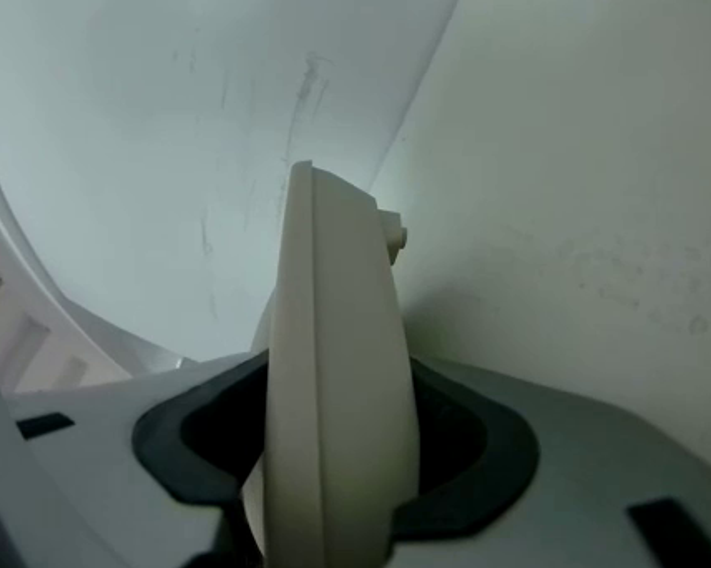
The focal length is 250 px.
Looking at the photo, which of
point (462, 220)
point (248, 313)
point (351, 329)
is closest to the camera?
point (351, 329)

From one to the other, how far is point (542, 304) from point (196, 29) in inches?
18.01

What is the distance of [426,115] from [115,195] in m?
0.667

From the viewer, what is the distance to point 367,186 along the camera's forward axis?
1.244 ft

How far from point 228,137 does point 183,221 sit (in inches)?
9.91

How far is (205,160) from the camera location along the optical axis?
347mm

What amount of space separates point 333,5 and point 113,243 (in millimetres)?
818

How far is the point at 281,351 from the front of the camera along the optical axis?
0.086 metres

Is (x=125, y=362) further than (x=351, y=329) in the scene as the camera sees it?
Yes

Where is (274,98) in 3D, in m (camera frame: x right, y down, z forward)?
(-0.109, -0.253, 0.272)

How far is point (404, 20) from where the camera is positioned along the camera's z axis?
19.2 centimetres

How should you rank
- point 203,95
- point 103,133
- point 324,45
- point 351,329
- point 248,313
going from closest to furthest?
point 351,329 → point 324,45 → point 203,95 → point 103,133 → point 248,313

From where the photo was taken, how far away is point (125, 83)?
22.5cm

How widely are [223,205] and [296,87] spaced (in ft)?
0.878

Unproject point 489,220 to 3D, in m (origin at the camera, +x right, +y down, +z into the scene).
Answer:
(0.080, -0.035, 0.138)

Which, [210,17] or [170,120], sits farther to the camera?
[170,120]

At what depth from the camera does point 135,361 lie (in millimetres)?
2166

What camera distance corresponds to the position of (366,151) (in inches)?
13.15

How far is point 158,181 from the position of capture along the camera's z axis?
382 mm

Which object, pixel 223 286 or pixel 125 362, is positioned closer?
pixel 223 286

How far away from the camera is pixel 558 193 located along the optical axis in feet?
0.313

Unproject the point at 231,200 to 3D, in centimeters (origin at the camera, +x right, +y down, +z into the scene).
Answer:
(-23.2, -15.1, 41.3)

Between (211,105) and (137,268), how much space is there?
2.083 ft
